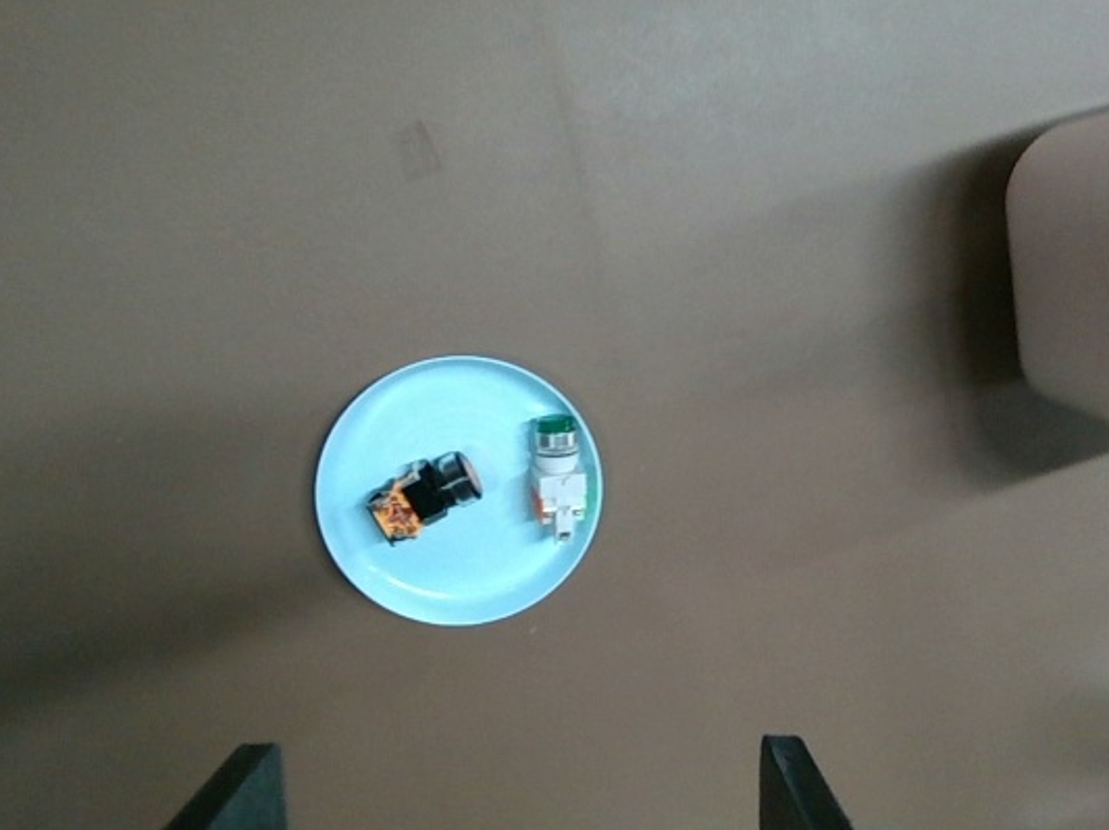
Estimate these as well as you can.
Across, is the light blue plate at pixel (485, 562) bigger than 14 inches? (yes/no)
No
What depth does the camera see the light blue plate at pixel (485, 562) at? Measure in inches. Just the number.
21.9
